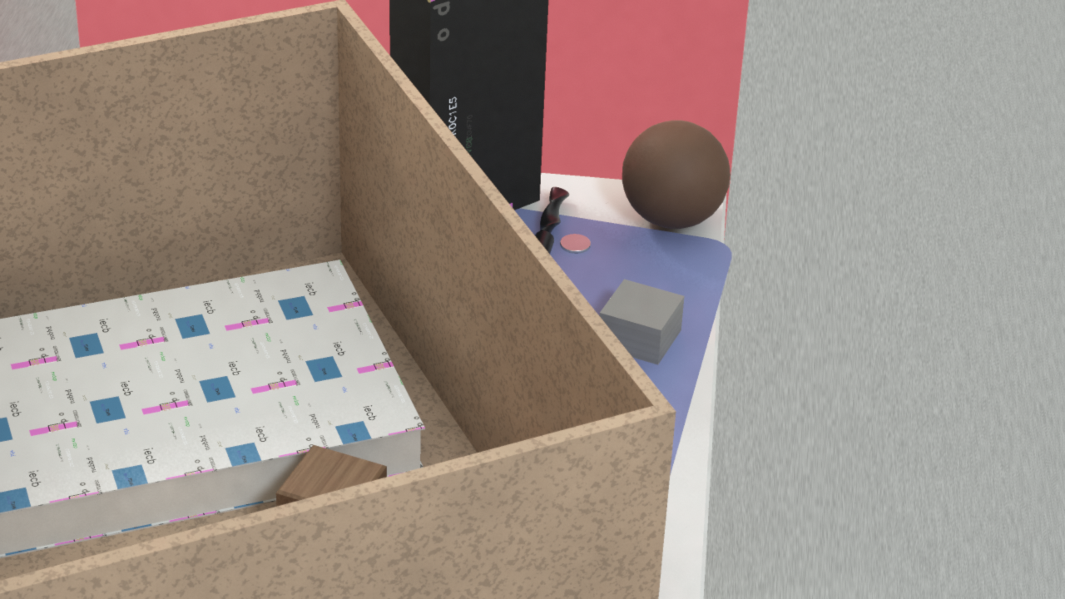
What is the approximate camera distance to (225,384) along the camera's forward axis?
1191 mm

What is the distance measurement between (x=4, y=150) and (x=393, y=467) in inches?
10.78

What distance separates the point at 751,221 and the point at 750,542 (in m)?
0.559

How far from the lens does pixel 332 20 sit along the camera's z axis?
4.107ft

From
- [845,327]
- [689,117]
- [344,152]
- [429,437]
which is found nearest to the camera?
[429,437]

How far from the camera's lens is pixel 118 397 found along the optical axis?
1179 mm

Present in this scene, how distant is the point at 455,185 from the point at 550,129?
670mm

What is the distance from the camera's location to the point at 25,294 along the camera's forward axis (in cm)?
126.5

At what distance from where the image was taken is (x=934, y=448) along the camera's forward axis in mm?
2277

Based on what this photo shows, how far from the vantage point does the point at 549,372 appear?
1.073 m

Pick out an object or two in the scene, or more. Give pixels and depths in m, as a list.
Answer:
- coin (575, 244): 1.364 m
- ball (676, 174): 1.340 m

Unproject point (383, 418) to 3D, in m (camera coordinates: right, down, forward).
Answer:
(-0.078, 0.062, 1.173)

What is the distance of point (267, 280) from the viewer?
1.269m

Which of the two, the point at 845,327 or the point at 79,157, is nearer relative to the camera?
the point at 79,157

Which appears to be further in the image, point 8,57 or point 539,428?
point 8,57

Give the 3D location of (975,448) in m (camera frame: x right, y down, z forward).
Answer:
(0.452, 0.152, 2.278)

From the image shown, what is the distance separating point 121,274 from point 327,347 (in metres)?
0.147

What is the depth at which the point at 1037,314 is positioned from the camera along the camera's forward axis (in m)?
2.472
